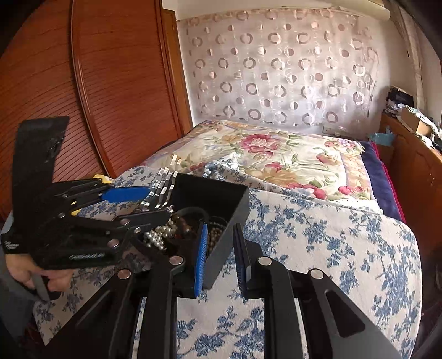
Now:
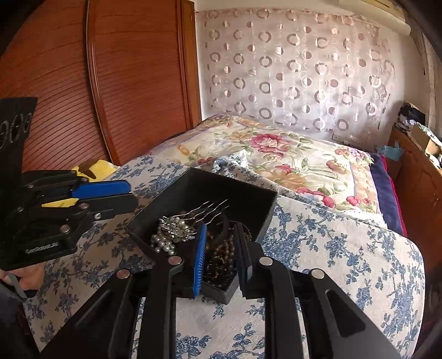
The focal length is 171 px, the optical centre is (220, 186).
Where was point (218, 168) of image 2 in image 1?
[209, 172]
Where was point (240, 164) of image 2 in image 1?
[231, 166]
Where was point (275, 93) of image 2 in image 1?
[262, 93]
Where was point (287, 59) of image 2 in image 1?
[270, 58]
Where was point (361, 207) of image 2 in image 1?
[354, 195]
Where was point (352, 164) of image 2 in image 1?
[343, 154]
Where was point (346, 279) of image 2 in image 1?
[326, 263]
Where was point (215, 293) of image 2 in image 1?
hidden
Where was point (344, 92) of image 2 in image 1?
[330, 84]
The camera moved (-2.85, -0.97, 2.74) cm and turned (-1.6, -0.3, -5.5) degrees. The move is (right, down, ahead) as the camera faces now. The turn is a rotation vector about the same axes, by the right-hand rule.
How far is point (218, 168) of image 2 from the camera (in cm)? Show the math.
In image 1: (209, 172)
Lens distortion: small
Corrected for the turn = (209, 172) rotated by (1.6, 0.3, 5.5) degrees = (211, 166)
Disparity in x = 211 - 218 = -7 px, too small to triangulate
Depth by eye ≈ 71.6 cm
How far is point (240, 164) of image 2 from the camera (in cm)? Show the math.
In image 1: (231, 166)
Lens distortion: small
Corrected for the turn = (231, 166) rotated by (1.6, 0.3, 5.5) degrees = (234, 162)
Disparity in x = 234 - 240 = -6 px, too small to triangulate
Depth by eye ≈ 83.1 cm
